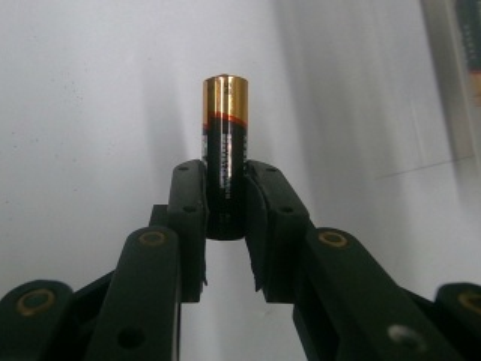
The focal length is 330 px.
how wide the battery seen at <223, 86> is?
Approximately 0.013 m.
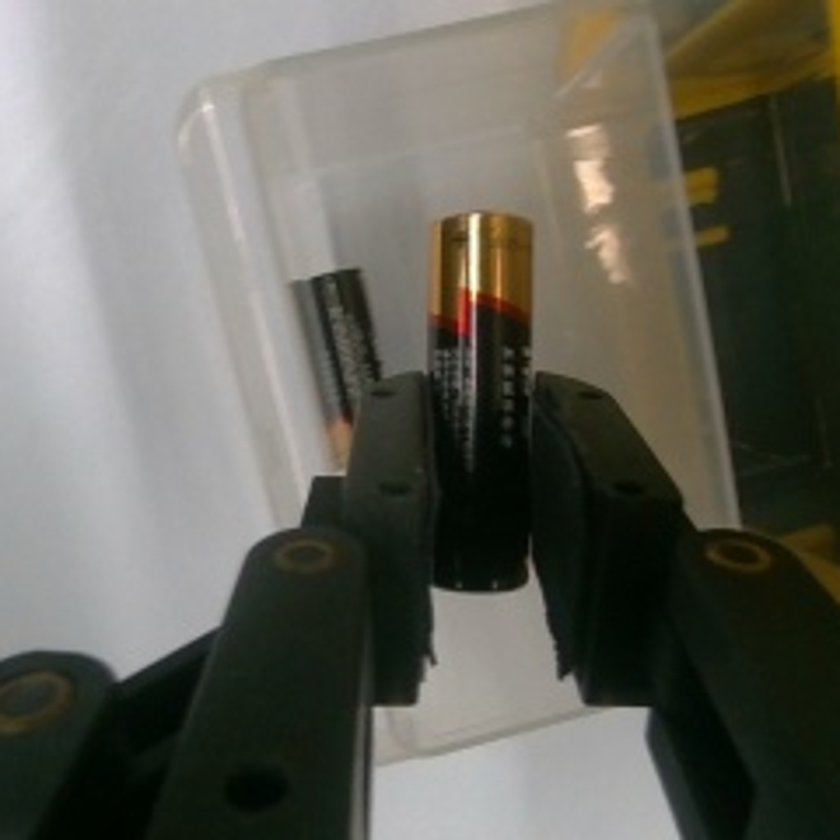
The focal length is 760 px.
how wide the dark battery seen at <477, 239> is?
Approximately 0.012 m.
